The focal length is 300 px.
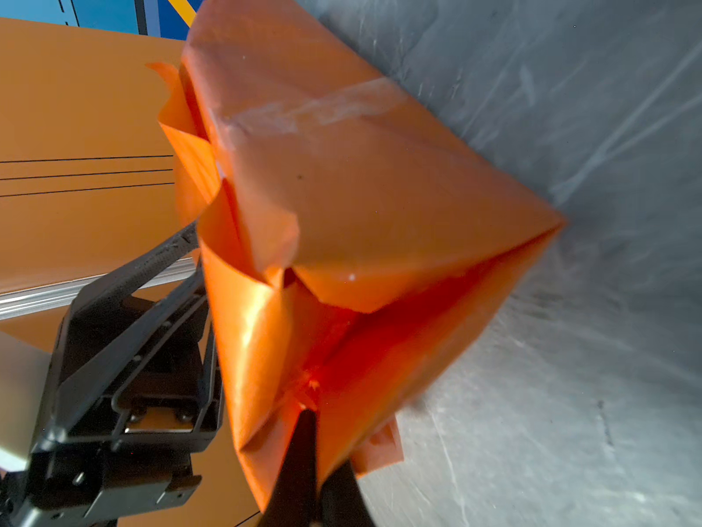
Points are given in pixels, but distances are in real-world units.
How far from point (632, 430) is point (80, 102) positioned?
2.000 ft

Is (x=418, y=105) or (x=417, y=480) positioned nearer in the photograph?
(x=418, y=105)

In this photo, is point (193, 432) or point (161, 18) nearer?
point (193, 432)

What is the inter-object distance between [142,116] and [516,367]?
0.576 meters

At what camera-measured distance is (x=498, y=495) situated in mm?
132

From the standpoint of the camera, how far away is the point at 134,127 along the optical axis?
0.446m

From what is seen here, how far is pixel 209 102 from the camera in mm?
84

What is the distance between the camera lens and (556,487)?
0.112 metres

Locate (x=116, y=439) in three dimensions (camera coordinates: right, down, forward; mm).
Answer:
(-95, 66, 110)

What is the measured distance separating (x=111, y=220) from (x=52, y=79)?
0.997 ft

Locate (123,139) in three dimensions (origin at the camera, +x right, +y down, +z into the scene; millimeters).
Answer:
(-388, -197, 453)

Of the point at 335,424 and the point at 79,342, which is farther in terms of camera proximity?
the point at 79,342

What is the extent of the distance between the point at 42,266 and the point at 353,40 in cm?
85.2

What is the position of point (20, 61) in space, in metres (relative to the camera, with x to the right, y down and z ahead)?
(-0.411, -0.234, 0.311)

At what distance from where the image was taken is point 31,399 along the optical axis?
0.381ft

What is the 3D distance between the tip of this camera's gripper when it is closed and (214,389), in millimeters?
68

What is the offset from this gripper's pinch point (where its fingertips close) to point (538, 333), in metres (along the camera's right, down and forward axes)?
(0.072, -0.027, 0.011)

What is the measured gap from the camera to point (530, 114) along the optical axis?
0.095m

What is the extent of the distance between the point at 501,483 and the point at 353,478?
9.3 centimetres

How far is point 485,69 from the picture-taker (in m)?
0.102

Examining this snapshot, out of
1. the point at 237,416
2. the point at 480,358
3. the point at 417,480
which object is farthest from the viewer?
the point at 417,480

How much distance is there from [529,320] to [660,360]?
1.15 inches

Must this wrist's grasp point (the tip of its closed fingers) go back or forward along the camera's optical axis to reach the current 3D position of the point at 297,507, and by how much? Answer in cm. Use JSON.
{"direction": "back", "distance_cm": 3.6}

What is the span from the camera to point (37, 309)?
2.134 ft

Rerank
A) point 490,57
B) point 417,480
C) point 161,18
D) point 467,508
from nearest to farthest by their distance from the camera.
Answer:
point 490,57, point 467,508, point 417,480, point 161,18

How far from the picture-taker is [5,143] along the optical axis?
1.215ft

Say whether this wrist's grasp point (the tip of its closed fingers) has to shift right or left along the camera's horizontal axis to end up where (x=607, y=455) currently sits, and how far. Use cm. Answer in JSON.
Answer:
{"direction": "right", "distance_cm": 8.6}
